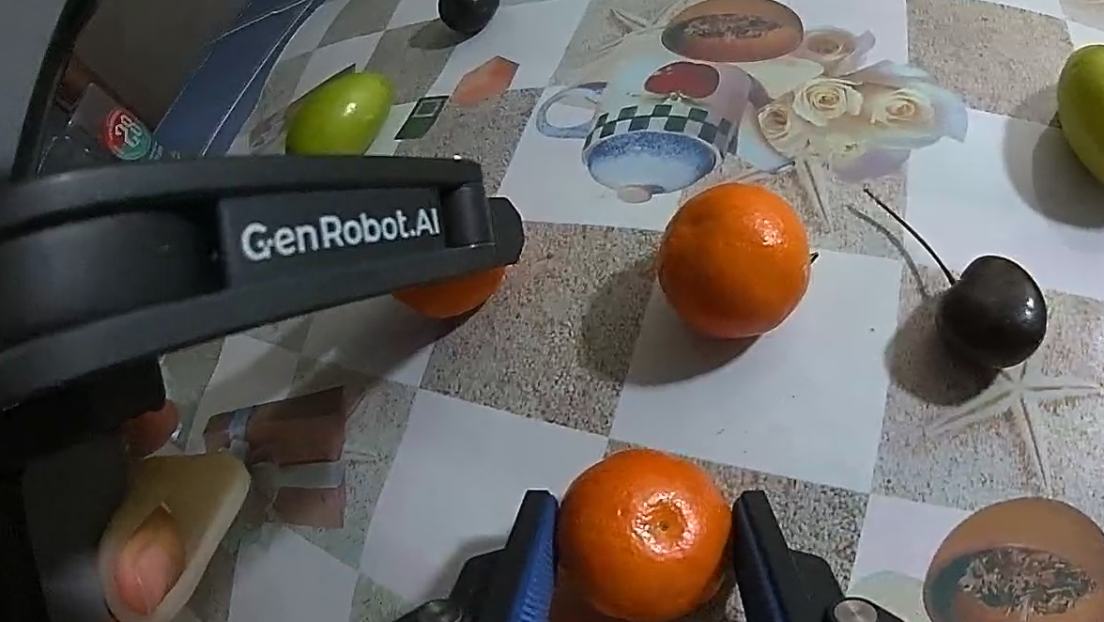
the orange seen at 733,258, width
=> 3.5 cm
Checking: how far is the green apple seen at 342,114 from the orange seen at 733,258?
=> 18.7 cm
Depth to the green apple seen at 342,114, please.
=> 20.5 cm
